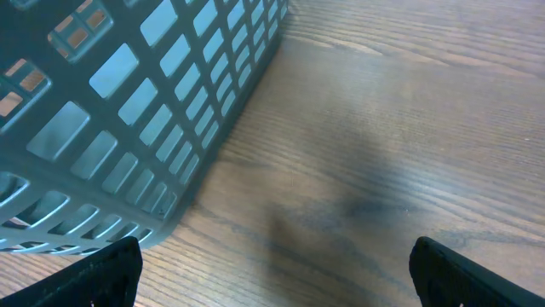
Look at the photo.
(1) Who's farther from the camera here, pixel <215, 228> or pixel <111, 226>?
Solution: pixel <215, 228>
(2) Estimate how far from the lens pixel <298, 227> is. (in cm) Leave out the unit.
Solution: 24.5
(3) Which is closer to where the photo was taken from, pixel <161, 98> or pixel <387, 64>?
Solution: pixel <161, 98>
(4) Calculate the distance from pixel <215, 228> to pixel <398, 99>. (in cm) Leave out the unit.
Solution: 23.0
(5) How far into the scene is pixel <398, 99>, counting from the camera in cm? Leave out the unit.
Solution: 29.8
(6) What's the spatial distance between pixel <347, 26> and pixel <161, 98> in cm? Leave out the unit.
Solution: 29.1
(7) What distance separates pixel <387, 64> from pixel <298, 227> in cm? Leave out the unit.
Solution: 21.7
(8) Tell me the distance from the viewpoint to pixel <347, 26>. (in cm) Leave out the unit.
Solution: 36.2
